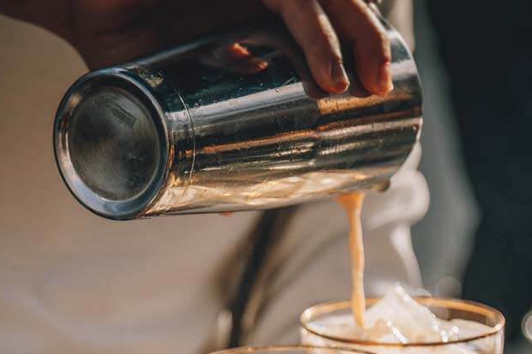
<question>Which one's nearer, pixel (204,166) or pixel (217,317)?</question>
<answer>pixel (204,166)</answer>
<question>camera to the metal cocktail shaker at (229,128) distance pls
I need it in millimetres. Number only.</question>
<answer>814</answer>
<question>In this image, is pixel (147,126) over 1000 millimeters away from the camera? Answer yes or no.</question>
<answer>no</answer>
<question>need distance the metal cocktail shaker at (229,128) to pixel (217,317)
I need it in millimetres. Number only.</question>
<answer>358</answer>
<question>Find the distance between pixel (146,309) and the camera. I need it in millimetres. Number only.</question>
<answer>1127</answer>
